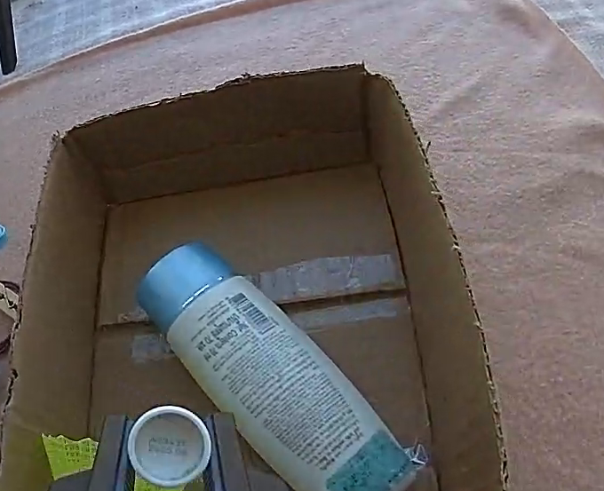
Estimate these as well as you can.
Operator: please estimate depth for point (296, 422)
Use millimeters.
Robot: 199 millimeters
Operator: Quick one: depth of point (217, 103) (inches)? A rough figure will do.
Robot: 10 inches
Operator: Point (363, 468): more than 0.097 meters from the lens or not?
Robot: yep
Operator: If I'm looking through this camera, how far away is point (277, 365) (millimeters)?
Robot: 210 millimeters
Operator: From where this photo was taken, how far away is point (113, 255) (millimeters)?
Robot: 283 millimeters
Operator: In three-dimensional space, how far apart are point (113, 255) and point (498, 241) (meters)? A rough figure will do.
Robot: 0.20 meters
